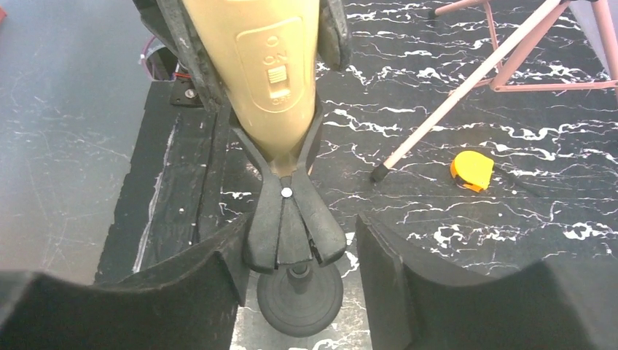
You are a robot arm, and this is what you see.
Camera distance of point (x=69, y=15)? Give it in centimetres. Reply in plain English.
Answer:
Approximately 64.6 centimeters.
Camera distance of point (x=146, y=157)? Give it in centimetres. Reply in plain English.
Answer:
Approximately 49.3 centimeters.
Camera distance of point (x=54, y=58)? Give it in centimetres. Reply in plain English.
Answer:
Approximately 59.0 centimeters.
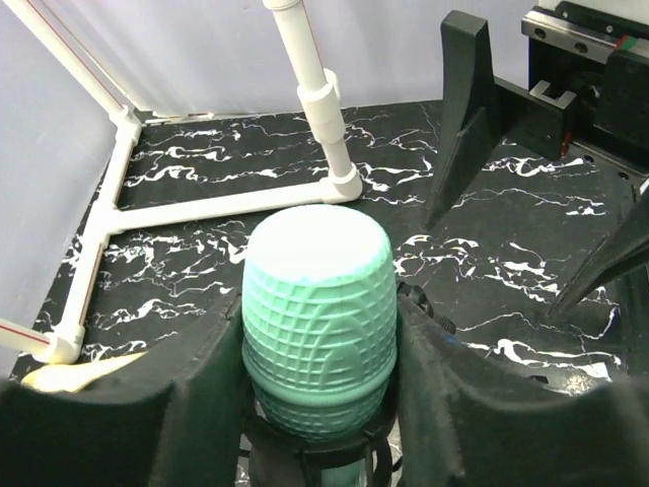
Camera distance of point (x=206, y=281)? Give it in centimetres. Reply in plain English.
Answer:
Approximately 55.1 centimeters.
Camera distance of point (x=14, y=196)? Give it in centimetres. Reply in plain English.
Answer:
Approximately 58.0 centimeters.
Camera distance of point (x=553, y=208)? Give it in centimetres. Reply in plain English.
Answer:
Approximately 47.1 centimeters.
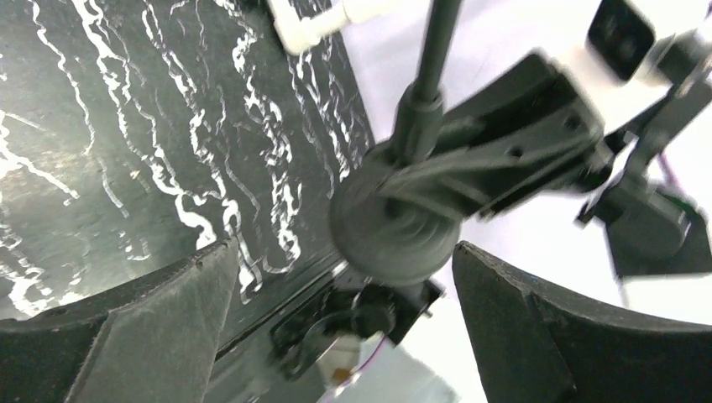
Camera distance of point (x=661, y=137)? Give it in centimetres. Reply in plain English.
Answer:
Approximately 24.9 centimeters.
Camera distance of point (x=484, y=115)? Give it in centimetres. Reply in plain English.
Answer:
Approximately 22.6 centimeters.
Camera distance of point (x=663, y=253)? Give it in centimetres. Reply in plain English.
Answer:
Approximately 24.6 centimeters.
